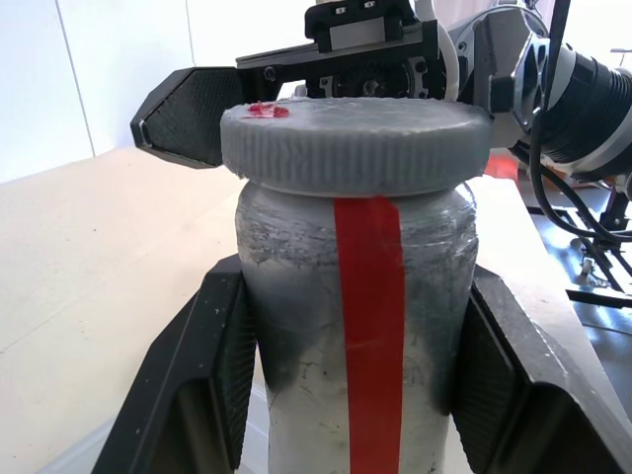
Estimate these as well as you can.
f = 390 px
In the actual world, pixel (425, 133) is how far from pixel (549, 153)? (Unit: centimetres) 23.3
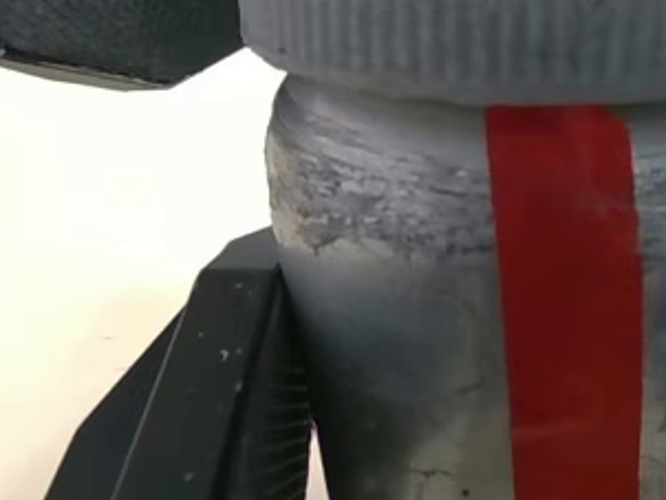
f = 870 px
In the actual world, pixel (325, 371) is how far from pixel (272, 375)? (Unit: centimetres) 0.5
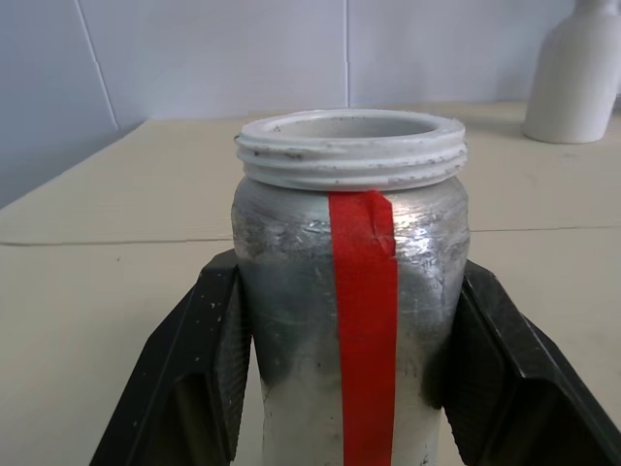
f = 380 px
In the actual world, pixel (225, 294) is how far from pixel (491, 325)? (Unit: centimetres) 4.7
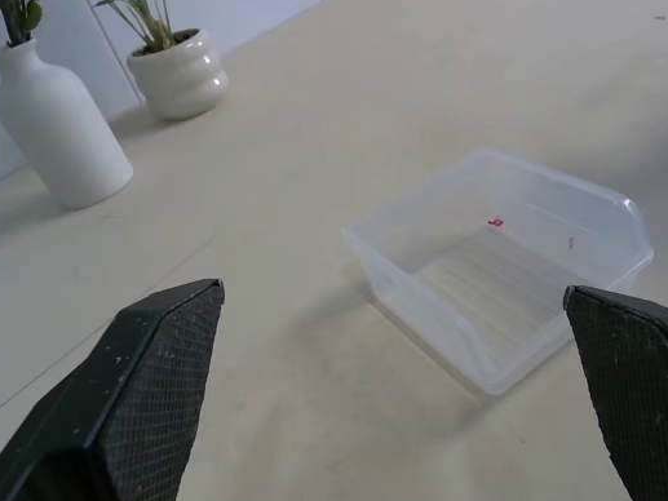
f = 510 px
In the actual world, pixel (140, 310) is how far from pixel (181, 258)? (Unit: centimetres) 30.8
